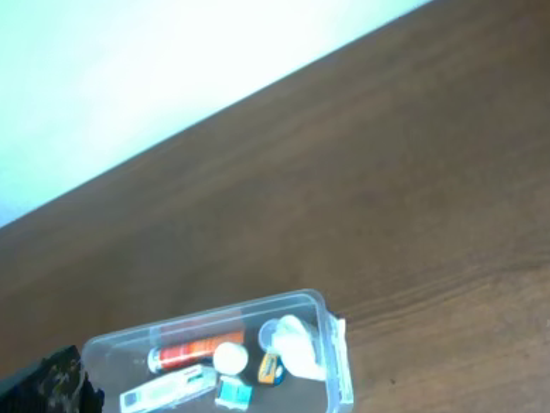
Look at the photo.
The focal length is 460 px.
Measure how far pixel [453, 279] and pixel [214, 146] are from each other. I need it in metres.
~0.420 meters.
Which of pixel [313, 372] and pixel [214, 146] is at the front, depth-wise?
Pixel [313, 372].
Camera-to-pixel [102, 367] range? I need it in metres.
~0.675 meters.
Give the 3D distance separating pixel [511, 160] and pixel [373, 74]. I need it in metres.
~0.235 meters.
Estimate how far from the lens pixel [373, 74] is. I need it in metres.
~0.658 meters.
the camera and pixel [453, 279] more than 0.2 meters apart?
Yes.
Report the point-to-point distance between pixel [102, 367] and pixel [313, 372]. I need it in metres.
~0.364 meters.
